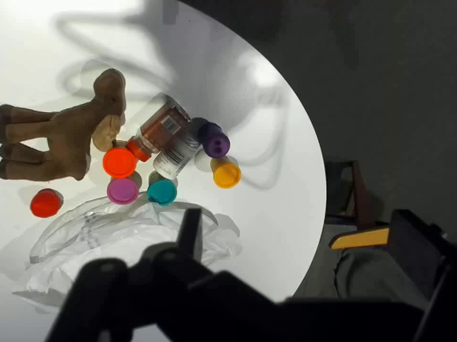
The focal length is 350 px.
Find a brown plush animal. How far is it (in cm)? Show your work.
Pixel: (72, 143)
Edge pixels: (0, 156), (124, 114)
Size in the image = sqrt((124 - 0)^2 + (156 - 114)^2) = 131 px
Actual size: about 19.3 cm
Depth = focal length * actual size / size in the image = 350 * 19.3 / 131 = 51.6 cm
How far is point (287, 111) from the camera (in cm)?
65.0
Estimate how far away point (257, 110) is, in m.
0.63
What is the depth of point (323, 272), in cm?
191.6
